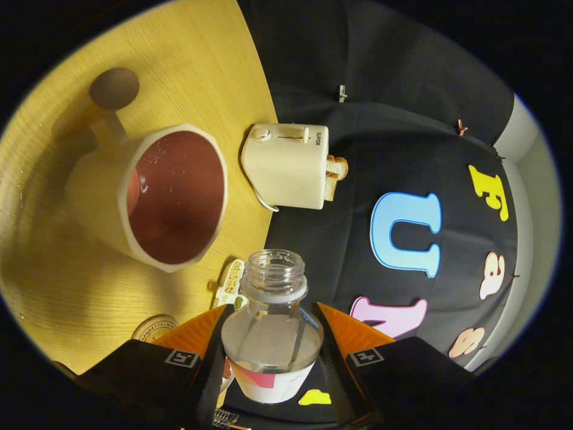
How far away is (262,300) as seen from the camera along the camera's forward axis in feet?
0.290

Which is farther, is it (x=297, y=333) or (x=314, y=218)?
(x=314, y=218)

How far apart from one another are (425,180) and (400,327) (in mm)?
620

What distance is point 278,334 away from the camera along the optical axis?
0.086m

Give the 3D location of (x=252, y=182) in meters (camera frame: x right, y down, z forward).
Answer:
(-0.070, -0.079, 0.409)

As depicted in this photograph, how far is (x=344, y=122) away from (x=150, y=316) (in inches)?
40.48

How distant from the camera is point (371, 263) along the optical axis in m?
0.551

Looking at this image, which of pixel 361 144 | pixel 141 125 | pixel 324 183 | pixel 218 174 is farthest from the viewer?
pixel 361 144

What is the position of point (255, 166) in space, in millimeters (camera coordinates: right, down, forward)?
(-57, -103, 354)

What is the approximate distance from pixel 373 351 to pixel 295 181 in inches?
13.41

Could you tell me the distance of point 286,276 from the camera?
0.294 ft

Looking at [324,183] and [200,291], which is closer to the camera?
[200,291]

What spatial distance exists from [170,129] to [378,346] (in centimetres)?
14.2

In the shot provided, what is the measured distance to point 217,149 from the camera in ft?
0.311

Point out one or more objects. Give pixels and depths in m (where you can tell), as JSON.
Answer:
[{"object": "cream toaster", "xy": [287, 166], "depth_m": 0.339}, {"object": "wooden worktop", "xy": [64, 282]}, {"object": "clear bottle", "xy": [272, 327]}, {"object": "cream cup", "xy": [158, 196]}, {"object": "round coaster", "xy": [155, 328], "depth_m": 0.156}]

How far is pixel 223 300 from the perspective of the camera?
31.2 cm

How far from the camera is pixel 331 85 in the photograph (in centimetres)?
73.7

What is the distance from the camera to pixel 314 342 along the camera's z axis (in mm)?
86
